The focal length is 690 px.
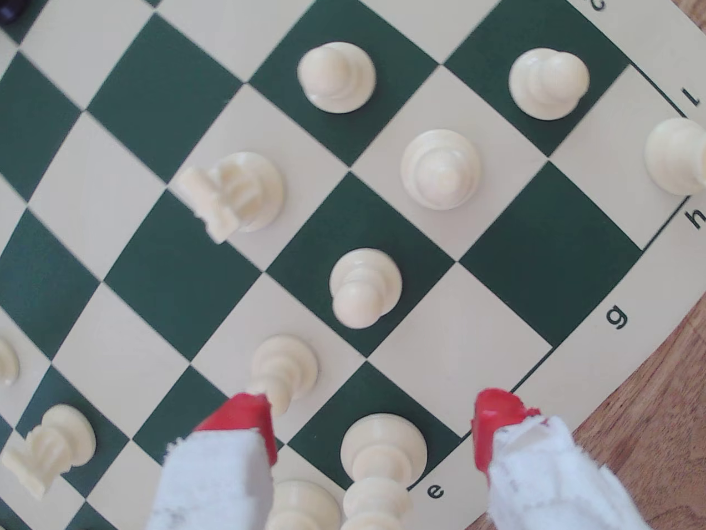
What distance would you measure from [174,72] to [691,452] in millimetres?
193

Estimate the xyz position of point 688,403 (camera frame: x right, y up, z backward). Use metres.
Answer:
(0.101, -0.042, -0.183)

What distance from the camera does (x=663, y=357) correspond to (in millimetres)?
181

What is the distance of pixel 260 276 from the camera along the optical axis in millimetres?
186

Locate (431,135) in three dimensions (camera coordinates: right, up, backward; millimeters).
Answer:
(20, 33, -173)

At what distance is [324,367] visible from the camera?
0.19m

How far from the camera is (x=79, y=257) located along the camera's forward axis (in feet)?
0.62

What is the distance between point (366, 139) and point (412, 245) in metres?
0.03

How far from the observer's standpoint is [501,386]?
7.30 inches

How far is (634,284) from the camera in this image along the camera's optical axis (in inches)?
6.93

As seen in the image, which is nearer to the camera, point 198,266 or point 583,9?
point 583,9

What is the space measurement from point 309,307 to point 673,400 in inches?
4.37

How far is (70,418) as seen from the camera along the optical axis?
0.20 meters

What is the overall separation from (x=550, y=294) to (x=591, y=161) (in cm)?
3.8

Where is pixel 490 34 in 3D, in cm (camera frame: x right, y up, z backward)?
(3.5, 6.1, -16.7)

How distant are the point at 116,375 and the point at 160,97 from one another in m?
0.08

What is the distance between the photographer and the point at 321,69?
0.15 meters

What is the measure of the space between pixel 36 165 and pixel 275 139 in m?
0.08

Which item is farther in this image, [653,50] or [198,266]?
[198,266]

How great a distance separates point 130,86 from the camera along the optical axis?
179 mm
